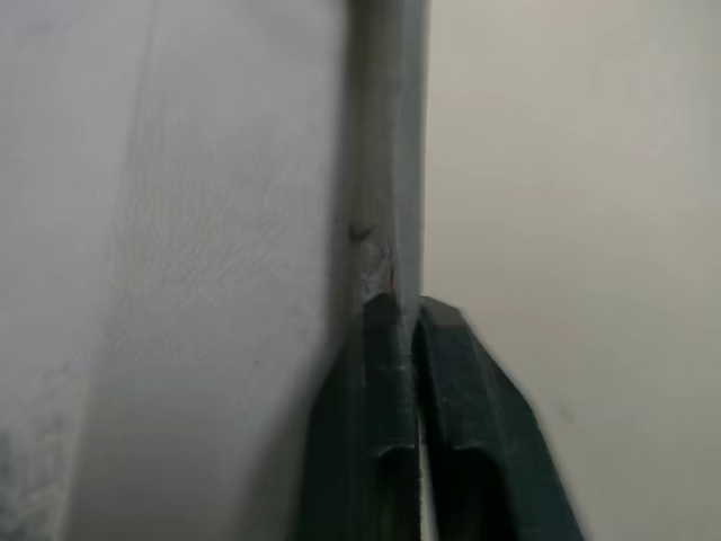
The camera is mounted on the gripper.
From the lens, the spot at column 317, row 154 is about 11.1 centimeters away.
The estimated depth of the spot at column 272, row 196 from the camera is 10.7 centimeters.
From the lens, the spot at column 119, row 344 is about 9.2 centimeters away.
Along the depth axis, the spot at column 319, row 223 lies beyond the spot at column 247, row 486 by 2.4 centimeters.
